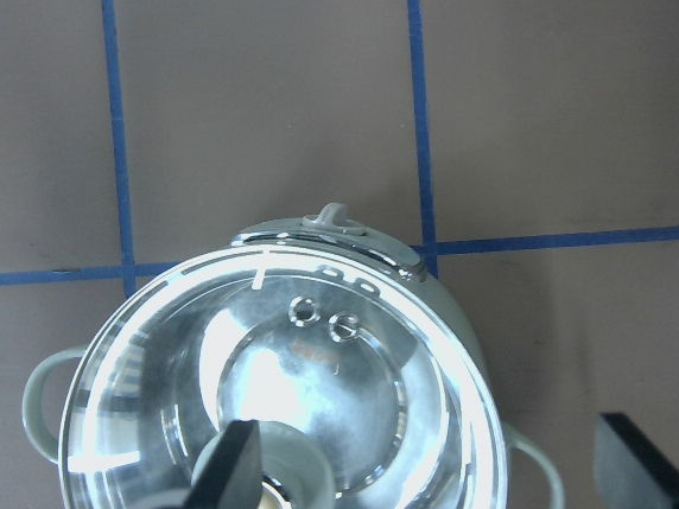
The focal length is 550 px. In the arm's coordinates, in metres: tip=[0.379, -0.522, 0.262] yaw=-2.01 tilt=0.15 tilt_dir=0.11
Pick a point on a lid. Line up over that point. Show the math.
Lid: at (293, 331)
Spot straight below the gripper: (426, 343)
Offset right in the picture ~ -0.092 m
Offset up in the picture ~ -0.006 m (measured parallel to the ground, though from here the point appears above the landing spot)
Picture right, in the arm's axes = (cos(yaw), sin(yaw)) = (cos(-2.01), sin(-2.01)) = (-0.425, -0.905)
Picture up, in the arm's axes = (-sin(yaw), cos(yaw)) = (0.905, -0.425)
Move = offset right * picture right + offset up * picture up = -0.092 * (-0.425, -0.905) + (-0.006) * (0.905, -0.425) = (0.034, 0.086) m
Goal = tip + move = (0.379, -0.522) + (0.034, 0.086) = (0.413, -0.436) m
Length of the move = sqrt(0.034**2 + 0.086**2) = 0.092 m
Lined up to begin with (within 0.02 m)? 0.092 >= 0.02, so no
